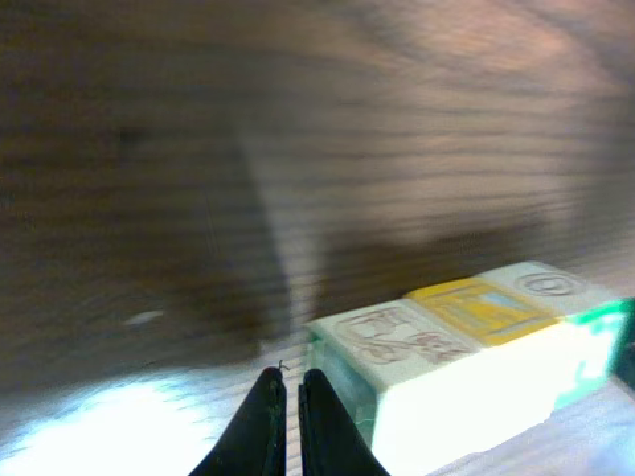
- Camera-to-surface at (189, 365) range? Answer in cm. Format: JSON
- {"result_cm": 9.3}
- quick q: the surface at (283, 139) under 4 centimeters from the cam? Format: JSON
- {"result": false}
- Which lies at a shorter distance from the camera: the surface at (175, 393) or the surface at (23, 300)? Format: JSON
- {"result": "surface at (23, 300)"}
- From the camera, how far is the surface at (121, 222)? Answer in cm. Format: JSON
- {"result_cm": 7.7}
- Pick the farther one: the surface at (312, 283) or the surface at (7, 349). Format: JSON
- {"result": "surface at (312, 283)"}
